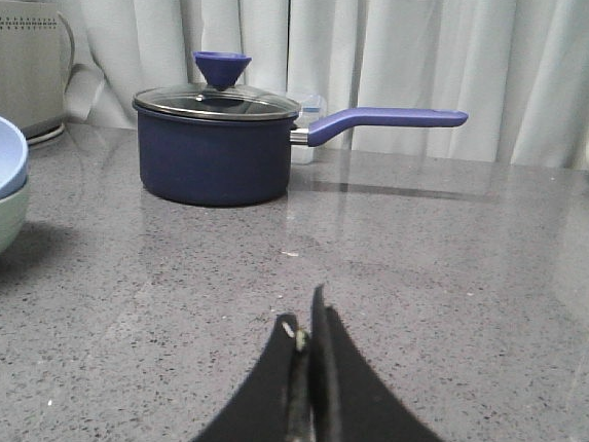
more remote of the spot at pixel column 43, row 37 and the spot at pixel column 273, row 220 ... The spot at pixel column 43, row 37
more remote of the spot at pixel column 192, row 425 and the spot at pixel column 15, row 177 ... The spot at pixel column 15, row 177
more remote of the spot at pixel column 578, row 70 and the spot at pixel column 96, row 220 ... The spot at pixel column 578, row 70
